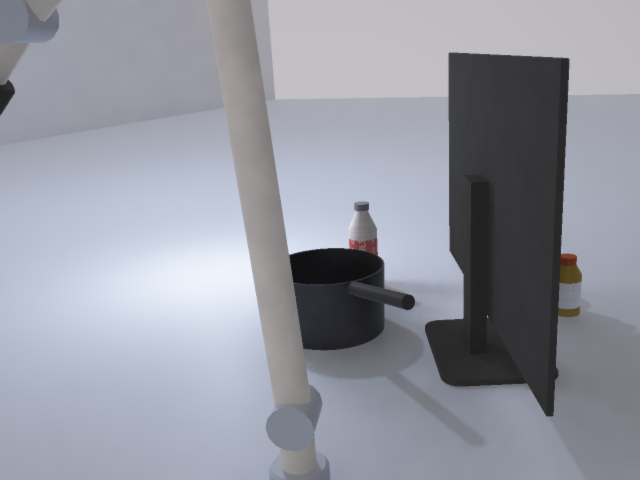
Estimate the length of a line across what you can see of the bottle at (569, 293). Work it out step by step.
Actual size ≈ 11.0 cm
Edge pixels: (569, 316), (571, 254)
Size in the image = sqrt((571 - 569)^2 + (316 - 254)^2) = 62 px
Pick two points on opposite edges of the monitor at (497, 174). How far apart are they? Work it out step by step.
Actual size ≈ 45.2 cm
Edge pixels: (490, 384), (502, 55)
Size in the image = sqrt((502 - 490)^2 + (384 - 55)^2) = 329 px
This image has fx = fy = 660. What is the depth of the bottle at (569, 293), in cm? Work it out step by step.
Depth = focal length * actual size / size in the image = 660 * 11.0 / 62 = 117.1 cm
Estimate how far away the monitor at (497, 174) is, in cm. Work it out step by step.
Depth = focal length * actual size / size in the image = 660 * 45.2 / 329 = 90.7 cm
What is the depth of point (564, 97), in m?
0.631
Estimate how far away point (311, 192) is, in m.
2.269
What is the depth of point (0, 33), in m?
0.652
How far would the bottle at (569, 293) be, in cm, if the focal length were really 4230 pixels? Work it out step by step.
Depth = focal length * actual size / size in the image = 4230 * 11.0 / 62 = 750.5 cm
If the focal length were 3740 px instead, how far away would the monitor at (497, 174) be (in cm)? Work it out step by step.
Depth = focal length * actual size / size in the image = 3740 * 45.2 / 329 = 513.8 cm
